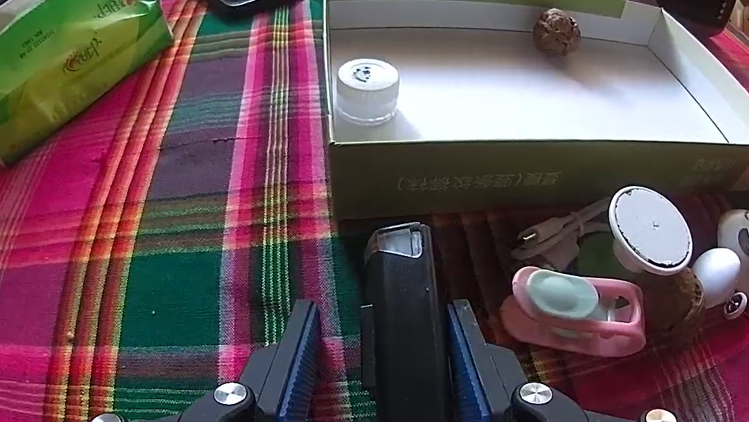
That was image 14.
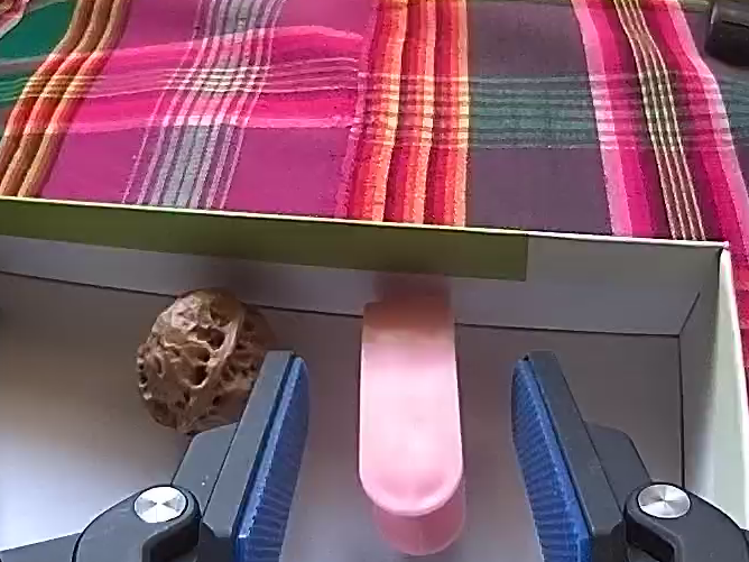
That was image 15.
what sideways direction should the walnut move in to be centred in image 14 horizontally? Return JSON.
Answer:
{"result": "left"}
